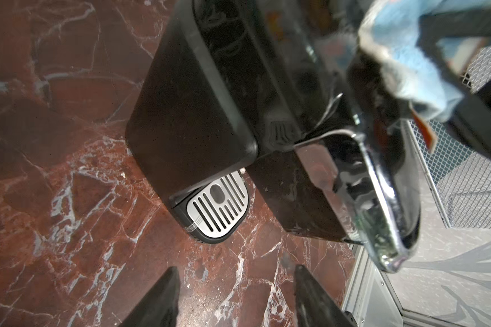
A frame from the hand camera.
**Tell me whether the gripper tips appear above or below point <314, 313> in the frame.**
above

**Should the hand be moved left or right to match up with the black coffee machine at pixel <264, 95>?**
right

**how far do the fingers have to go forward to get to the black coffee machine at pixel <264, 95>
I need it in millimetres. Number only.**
33

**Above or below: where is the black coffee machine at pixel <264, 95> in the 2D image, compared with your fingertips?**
above

